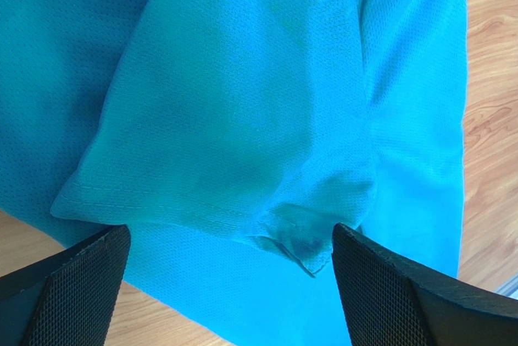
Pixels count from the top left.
1. How far the fingers are from the teal-blue cloth at (223, 115)? In centimeters, please. Format: JSON
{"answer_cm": 4.7}
